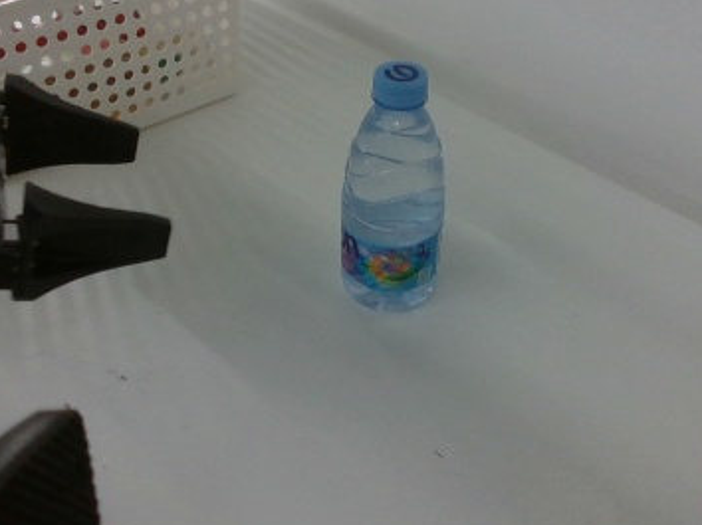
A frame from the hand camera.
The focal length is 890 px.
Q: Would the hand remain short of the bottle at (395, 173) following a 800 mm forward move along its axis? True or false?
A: false
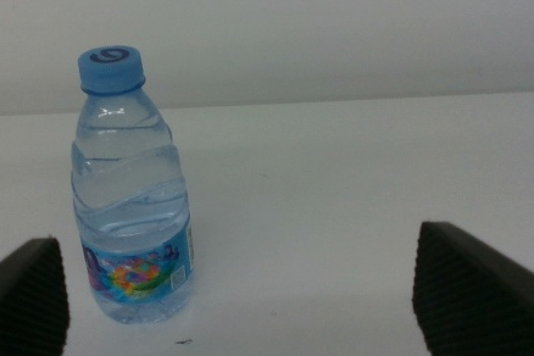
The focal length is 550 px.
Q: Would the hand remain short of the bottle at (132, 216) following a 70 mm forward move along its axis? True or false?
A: true
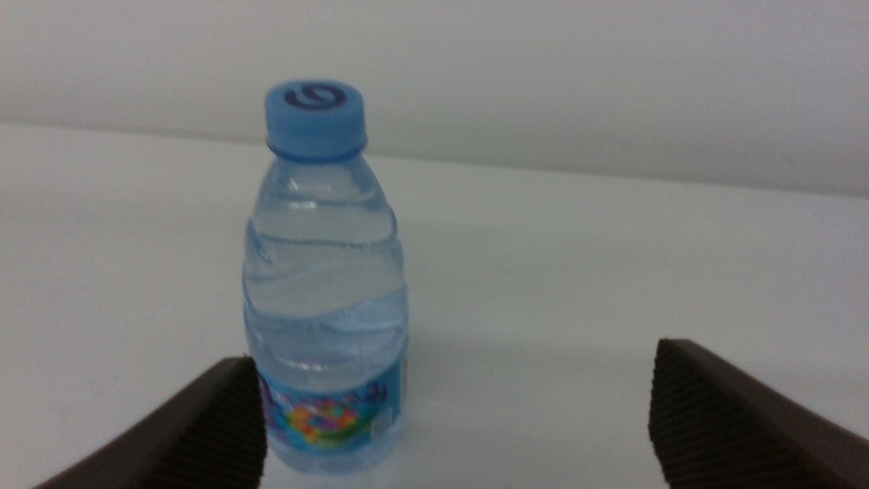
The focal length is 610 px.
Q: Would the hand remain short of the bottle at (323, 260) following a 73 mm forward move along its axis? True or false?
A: true
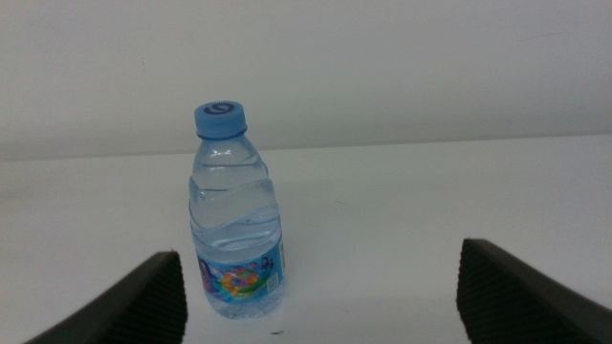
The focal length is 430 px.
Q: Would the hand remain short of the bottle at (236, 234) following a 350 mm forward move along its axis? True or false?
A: false
